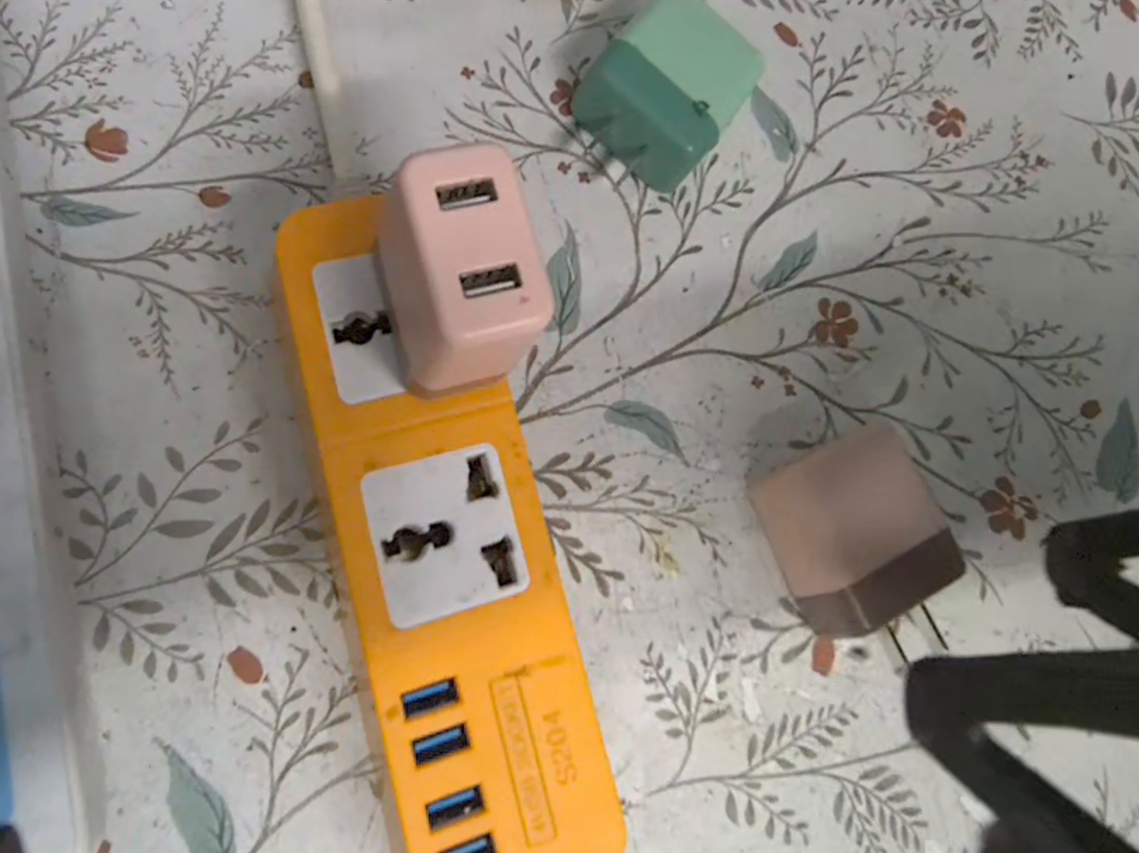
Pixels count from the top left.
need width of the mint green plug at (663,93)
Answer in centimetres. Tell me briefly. That'd be about 5.1 centimetres.
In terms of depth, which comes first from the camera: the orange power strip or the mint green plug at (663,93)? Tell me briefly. the orange power strip
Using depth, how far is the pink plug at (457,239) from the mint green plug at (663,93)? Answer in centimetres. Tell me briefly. Around 10.9 centimetres, point to point.
